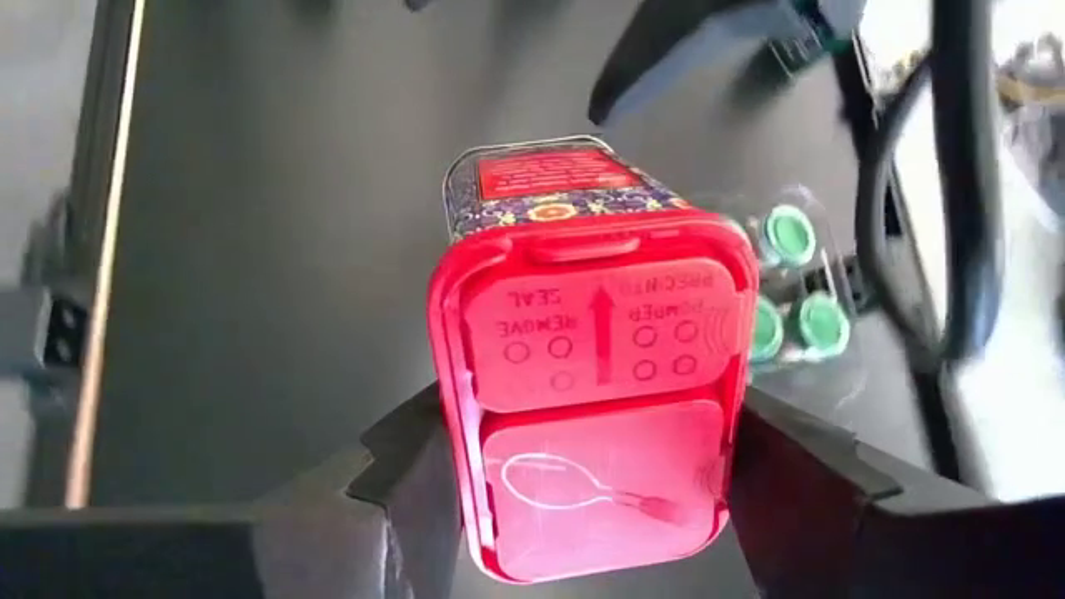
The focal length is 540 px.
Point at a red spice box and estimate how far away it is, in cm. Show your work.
Pixel: (583, 400)
Endpoints: (436, 373), (750, 338)
Size in pixels = sqrt((750 - 436)**2 + (373 - 338)**2) = 316 px
Actual size ~ 4.7 cm
Depth = focal length * actual size / size in pixels = 540 * 4.7 / 316 = 8.0 cm
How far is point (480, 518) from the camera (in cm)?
9.0
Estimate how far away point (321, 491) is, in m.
0.062
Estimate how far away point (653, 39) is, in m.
0.220
